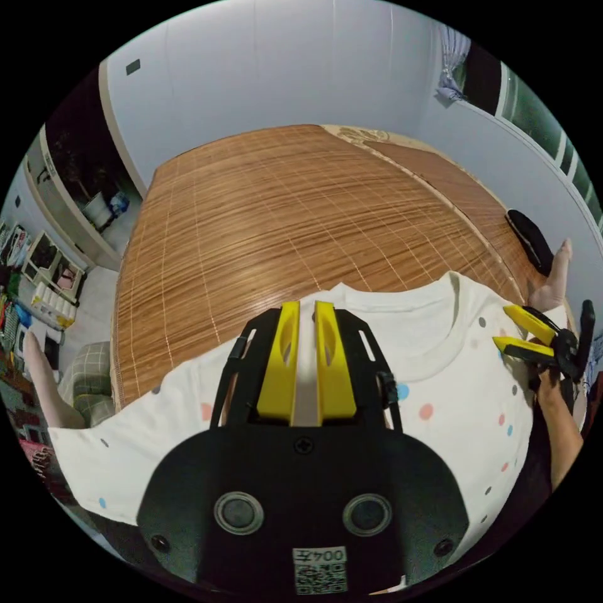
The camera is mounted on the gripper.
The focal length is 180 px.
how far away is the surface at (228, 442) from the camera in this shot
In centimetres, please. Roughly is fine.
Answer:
That's 4 cm.
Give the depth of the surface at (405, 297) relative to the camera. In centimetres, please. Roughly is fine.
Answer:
23 cm.
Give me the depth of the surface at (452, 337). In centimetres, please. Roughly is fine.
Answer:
Close to 21 cm.
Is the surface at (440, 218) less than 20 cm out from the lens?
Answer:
No.
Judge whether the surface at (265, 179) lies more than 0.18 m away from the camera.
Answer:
Yes.
